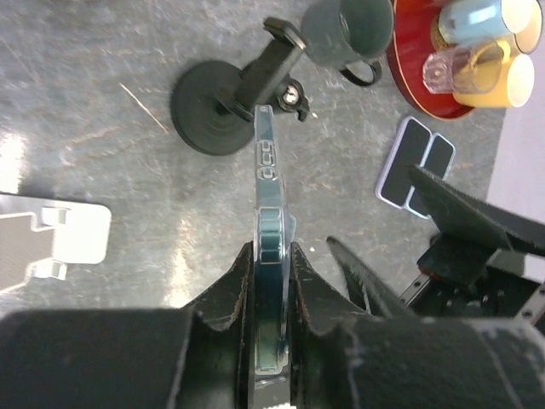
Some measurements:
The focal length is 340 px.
| pixel (x=48, y=245) or pixel (x=212, y=297) in front | Pixel (x=212, y=297). |
| camera range to pixel (x=53, y=37) | 32.2 centimeters. |
| depth to pixel (x=71, y=14) | 32.5 centimeters. |
| larger camera distance pixel (x=291, y=169) or pixel (x=111, y=84) | Pixel (x=291, y=169). |
| estimated depth of pixel (x=196, y=208) | 42.3 centimeters. |
| point-to-point distance pixel (x=48, y=245)–pixel (x=71, y=14) | 22.6 centimeters. |
